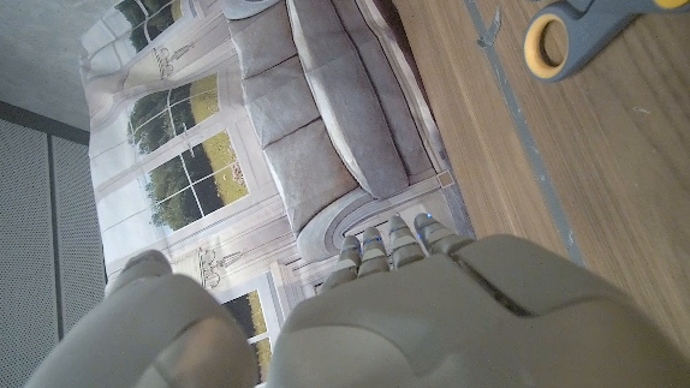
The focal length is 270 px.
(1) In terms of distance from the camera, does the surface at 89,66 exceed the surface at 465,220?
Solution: yes
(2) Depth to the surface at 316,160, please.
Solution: 58 centimeters
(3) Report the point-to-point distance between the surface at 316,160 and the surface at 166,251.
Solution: 42 centimeters
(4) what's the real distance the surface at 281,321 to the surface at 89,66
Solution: 94 centimeters
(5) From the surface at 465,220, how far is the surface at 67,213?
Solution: 168 centimeters
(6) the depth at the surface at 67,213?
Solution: 117 centimeters
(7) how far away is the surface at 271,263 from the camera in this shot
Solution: 56 centimeters
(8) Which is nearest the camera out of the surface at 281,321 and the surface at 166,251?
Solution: the surface at 281,321
